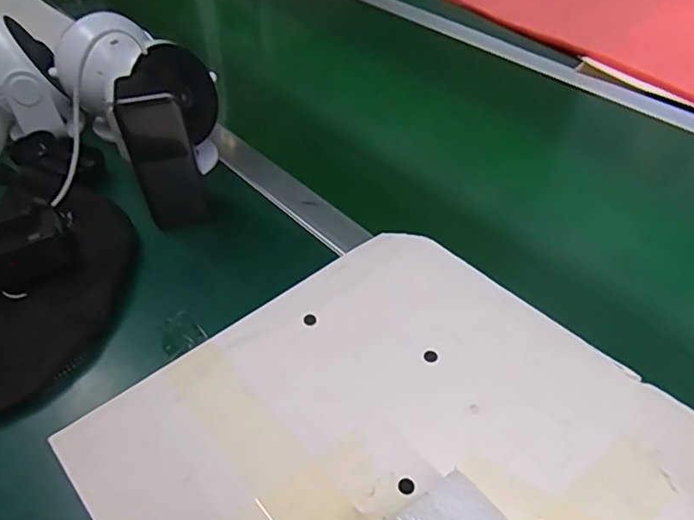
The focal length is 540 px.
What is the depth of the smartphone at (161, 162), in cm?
49.2
